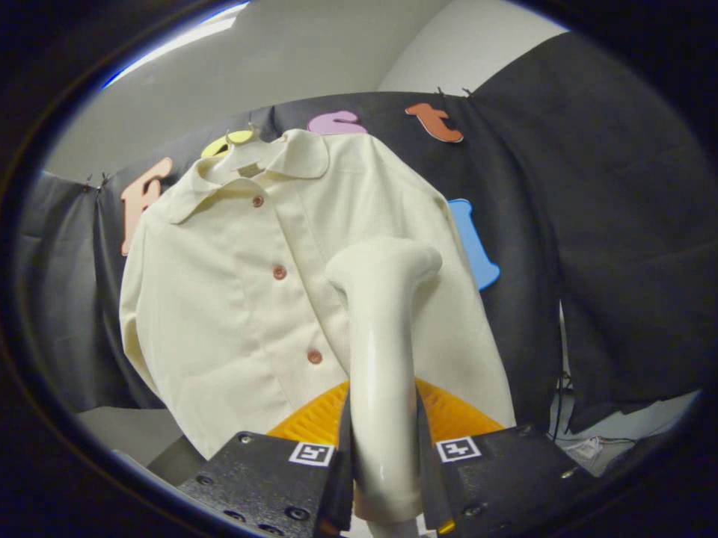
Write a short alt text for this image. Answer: Wrist-camera view of a gripper with a white handheld device facing a hanging cream shirt.
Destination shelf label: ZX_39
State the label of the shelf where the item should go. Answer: ZX_39
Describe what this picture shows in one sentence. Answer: A robot gripper holds a smooth white handheld device in front of a cream button-up shirt hanging against a black cloth with colourful letters on it.
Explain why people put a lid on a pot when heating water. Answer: A lid traps heat and steam, so the water boils sooner.
how far the spot at pixel (308, 233) from the cream button-up shirt at (238, 300)
I need it in centimeters. Just the number. Answer: 10.8
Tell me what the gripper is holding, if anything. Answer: It is holding a smooth, white handheld device with a wide head.
How far is the spot at pixel (320, 198) away from the cream garment steamer at (380, 359)? I need it in centimeters. Just the number. Answer: 22.1
